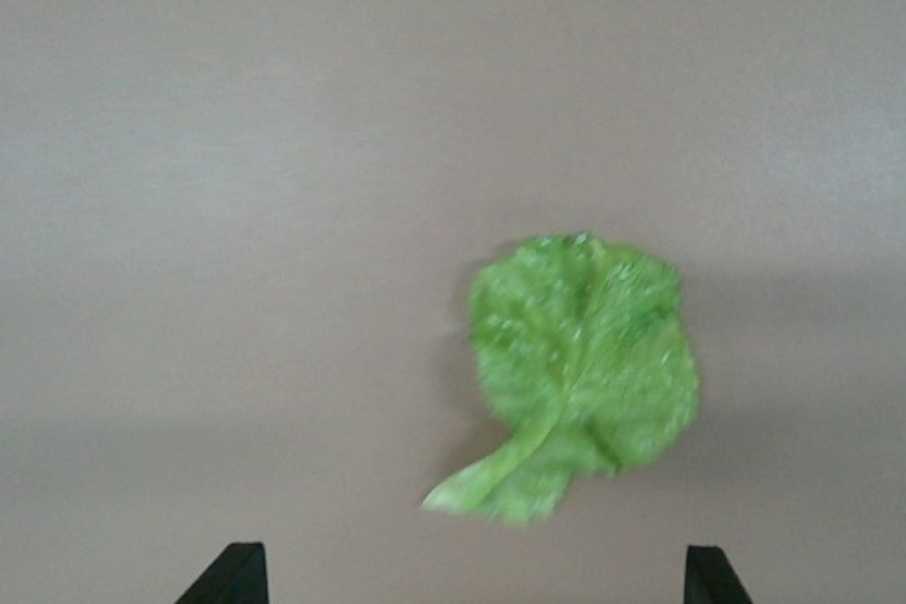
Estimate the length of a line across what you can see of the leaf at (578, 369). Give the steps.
Actual span ≈ 14.4 cm
Edge pixels: (548, 515), (606, 242)
Span in the image = √((606 − 548)² + (515 − 242)²) = 279 px
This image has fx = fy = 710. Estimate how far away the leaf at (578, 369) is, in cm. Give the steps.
Depth = focal length × actual span ÷ span in the image = 710 × 14.4 ÷ 279 = 36.6 cm
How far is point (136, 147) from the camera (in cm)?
33.9
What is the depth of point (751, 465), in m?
0.382
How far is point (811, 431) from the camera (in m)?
0.382
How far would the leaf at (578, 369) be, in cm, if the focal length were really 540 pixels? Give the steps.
Depth = focal length × actual span ÷ span in the image = 540 × 14.4 ÷ 279 = 27.9 cm
